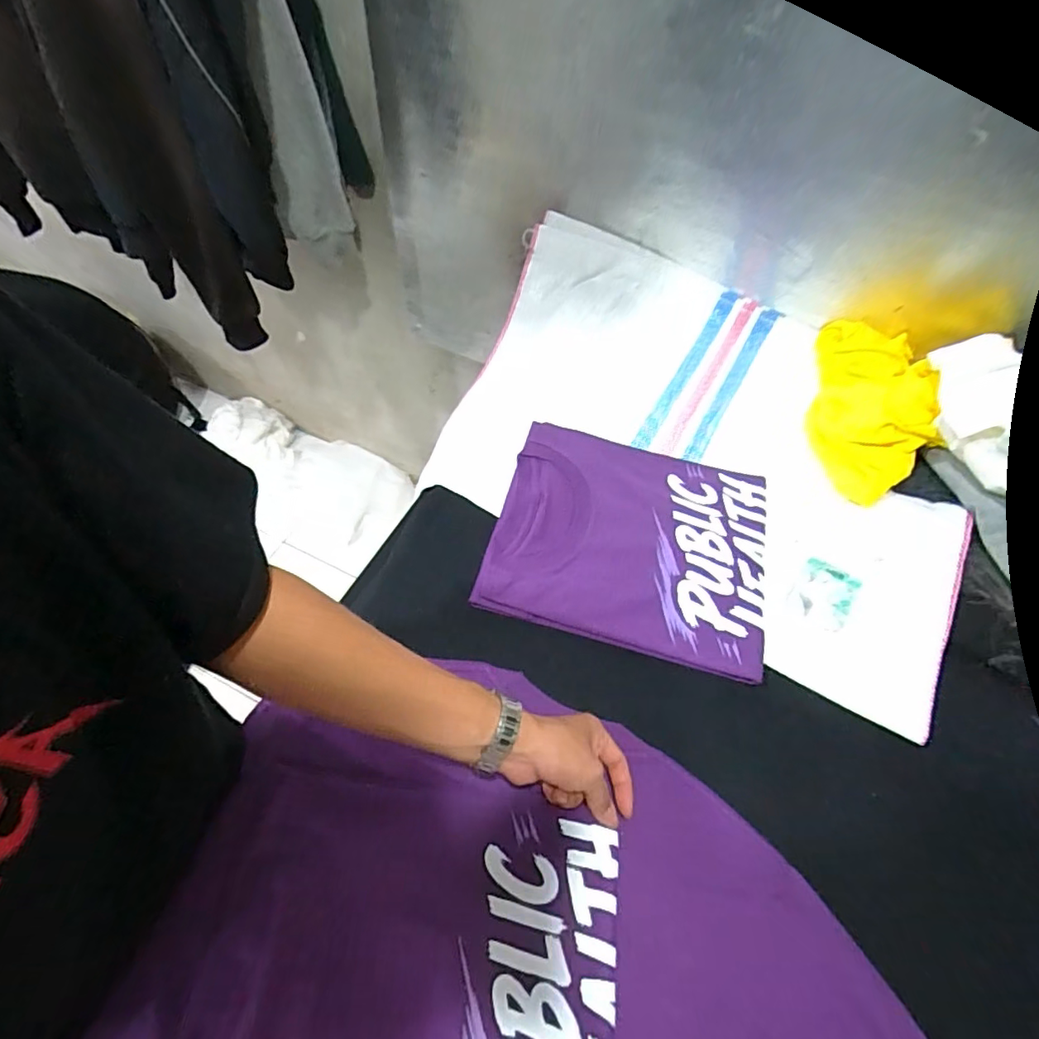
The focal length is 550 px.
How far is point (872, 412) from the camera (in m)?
0.726
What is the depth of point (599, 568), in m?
0.653
